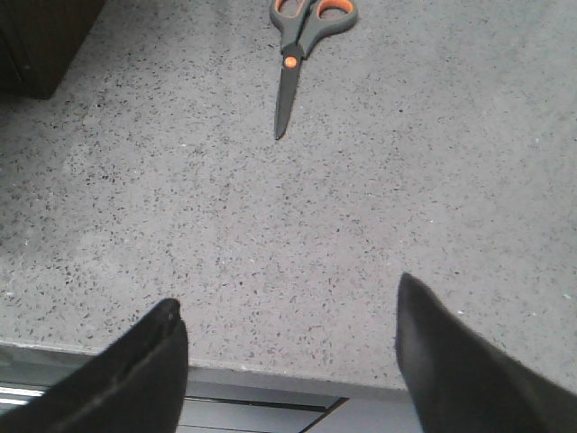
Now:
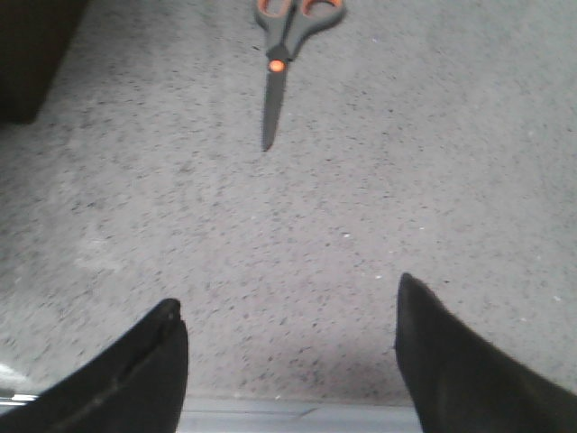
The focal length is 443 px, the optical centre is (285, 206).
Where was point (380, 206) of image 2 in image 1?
[390, 197]
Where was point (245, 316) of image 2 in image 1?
[254, 291]
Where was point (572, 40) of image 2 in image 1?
[575, 59]
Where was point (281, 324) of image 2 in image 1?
[290, 302]
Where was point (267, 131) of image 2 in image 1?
[280, 121]
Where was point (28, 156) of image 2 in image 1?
[43, 128]
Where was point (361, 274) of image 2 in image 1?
[371, 260]
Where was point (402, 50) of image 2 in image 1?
[413, 57]
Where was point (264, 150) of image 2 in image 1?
[277, 138]
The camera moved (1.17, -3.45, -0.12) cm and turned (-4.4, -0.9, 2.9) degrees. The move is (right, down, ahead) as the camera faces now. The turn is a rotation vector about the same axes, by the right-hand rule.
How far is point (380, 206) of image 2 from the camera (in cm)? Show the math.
Same point in image 1: (390, 197)
Lens distortion: small
Corrected for the turn = (390, 197) rotated by (4.4, 0.9, -2.9) degrees = (396, 157)
Parallax in y = 157 - 206 = -49 px
Pixels from centre = 157 - 206 = -49 px
Depth = (focal length * move down - pixels from centre * move ahead) / parallax = (443 * (-3.45) - (-49) * (-0.12)) / (-49) = (-1528.35 - 5.88) / (-49) = -1534.23 / (-49) = 31.3 cm
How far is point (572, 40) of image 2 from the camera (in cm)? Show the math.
Same point in image 1: (575, 59)
Lens distortion: small
Corrected for the turn = (575, 59) rotated by (4.4, 0.9, -2.9) degrees = (585, 3)
Parallax in y = 3 - 40 = -37 px
Pixels from centre = 3 - 206 = -203 px
Depth = (focal length * move down - pixels from centre * move ahead) / parallax = (443 * (-3.45) - (-203) * (-0.12)) / (-37) = (-1528.35 - 24.36) / (-37) = -1552.71 / (-37) = 42.0 cm
